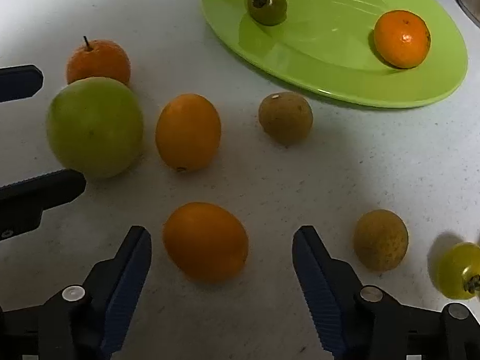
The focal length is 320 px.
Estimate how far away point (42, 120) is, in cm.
18.4
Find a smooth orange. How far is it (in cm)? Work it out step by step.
Position in the image: (187, 133)
Edges: (188, 94), (188, 171)
Size in pixels = 171 - 94 = 77 px
Actual size ≈ 3.7 cm
Distance = focal length · actual size / size in pixels = 320 · 3.7 / 77 = 15.4 cm
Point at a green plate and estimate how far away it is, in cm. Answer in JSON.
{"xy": [321, 49], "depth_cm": 20.5}
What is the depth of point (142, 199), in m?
0.154
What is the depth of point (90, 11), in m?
0.252
